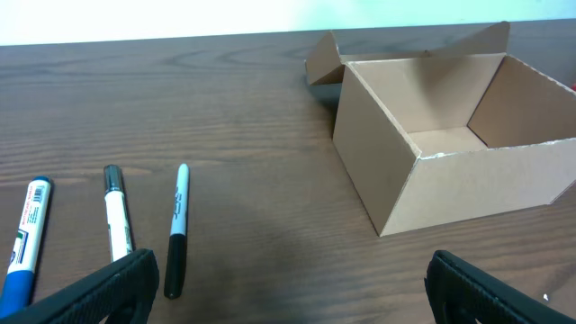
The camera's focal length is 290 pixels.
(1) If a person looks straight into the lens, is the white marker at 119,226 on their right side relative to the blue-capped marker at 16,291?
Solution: no
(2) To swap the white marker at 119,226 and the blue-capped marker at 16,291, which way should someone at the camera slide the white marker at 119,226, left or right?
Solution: left
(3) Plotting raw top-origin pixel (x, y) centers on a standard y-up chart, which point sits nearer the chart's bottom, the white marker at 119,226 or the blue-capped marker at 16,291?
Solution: the white marker
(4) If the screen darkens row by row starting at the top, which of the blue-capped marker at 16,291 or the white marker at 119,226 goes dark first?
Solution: the white marker
